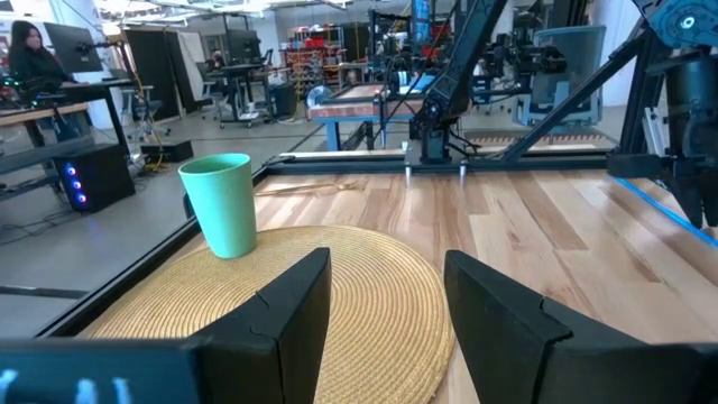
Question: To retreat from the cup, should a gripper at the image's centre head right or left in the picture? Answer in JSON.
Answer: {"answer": "right"}

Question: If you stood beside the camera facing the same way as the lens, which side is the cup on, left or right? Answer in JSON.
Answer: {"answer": "left"}

